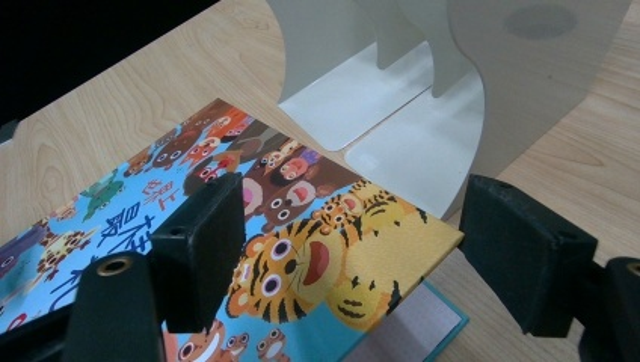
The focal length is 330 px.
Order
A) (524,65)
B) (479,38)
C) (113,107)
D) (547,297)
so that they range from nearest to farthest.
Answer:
(547,297) < (479,38) < (524,65) < (113,107)

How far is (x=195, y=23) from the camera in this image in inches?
18.27

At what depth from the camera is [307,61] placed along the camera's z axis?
0.279 metres

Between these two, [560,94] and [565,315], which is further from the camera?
[560,94]

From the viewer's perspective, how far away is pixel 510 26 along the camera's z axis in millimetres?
109

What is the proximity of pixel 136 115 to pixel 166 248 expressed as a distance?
0.338 m

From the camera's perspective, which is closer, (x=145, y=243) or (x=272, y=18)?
(x=145, y=243)

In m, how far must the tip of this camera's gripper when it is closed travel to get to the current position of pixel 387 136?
0.131

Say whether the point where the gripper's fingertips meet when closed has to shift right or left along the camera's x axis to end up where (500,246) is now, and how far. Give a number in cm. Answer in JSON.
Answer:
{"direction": "right", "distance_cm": 3.6}

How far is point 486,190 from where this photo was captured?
0.282 ft

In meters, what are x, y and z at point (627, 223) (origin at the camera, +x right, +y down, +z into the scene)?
(0.147, 0.021, 0.156)

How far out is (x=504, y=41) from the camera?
4.37 inches

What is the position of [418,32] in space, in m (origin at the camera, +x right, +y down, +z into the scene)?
(0.085, -0.127, 0.280)

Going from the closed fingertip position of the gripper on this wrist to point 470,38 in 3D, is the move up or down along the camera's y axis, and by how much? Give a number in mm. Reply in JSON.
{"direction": "up", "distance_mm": 50}

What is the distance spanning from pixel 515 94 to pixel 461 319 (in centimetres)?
10.1

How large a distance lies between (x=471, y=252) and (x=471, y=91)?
18.0 centimetres

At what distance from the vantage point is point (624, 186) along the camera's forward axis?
16.7 centimetres

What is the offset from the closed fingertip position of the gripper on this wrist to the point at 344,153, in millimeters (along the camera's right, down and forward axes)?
(9, -26, 120)

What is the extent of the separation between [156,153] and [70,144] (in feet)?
0.492

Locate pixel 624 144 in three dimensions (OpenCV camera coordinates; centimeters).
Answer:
(16.9, -2.0, 18.1)

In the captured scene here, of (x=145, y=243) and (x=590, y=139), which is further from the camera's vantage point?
(x=145, y=243)

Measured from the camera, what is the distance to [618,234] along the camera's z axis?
0.506 ft

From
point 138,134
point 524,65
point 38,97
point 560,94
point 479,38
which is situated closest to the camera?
point 479,38

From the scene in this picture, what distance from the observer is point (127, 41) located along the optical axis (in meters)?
0.522

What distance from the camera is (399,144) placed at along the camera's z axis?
0.224 m

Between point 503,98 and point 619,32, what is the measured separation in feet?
0.604

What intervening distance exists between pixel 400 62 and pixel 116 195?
25.7 cm
